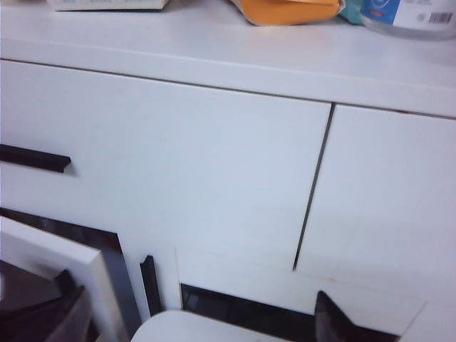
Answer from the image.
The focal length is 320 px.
If the gripper swept sideways toward the drawer handle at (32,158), which of its sides, left or right, would the gripper reach first, as seen from the camera?
(1) left
(2) right
Answer:
2
Which side edge of the frame is the drawer handle closest to: right or left?
(1) left
(2) right
Answer:
1
